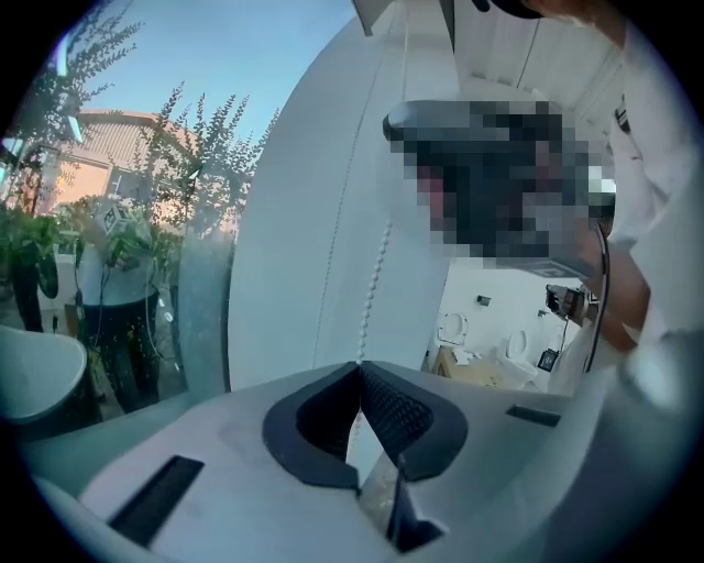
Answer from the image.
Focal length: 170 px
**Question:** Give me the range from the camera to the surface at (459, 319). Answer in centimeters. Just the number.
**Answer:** 192.7

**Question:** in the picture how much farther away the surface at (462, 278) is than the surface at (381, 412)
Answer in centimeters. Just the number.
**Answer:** 201.5

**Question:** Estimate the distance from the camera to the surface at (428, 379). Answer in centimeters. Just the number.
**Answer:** 7.1

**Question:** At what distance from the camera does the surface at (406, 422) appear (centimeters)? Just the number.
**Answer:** 6.1

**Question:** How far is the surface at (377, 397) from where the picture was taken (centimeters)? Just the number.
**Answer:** 8.0

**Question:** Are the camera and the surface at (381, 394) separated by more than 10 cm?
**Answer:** Nope.

